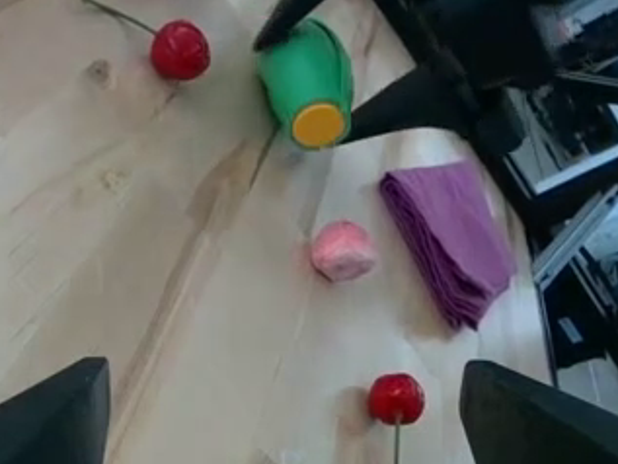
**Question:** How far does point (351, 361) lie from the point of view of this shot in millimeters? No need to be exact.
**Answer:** 310 mm

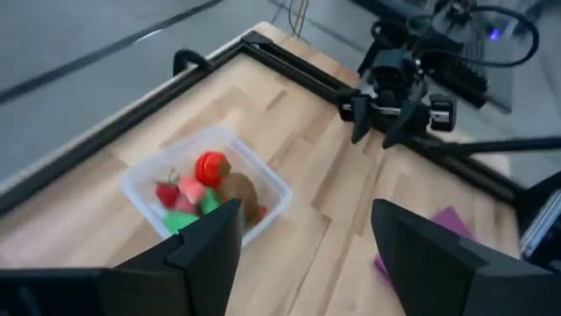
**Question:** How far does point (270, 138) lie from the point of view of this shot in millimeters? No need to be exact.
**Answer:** 583 mm

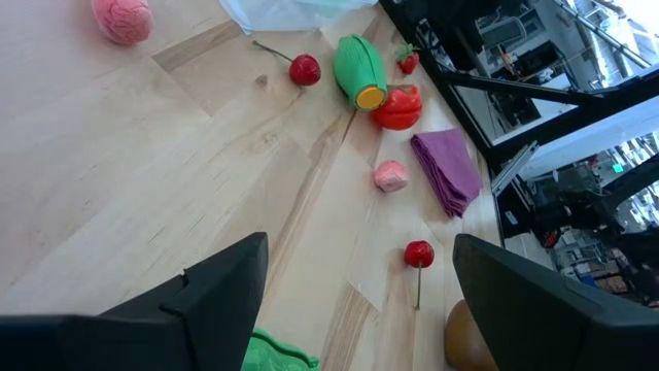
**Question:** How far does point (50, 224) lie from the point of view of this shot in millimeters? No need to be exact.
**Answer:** 119 mm

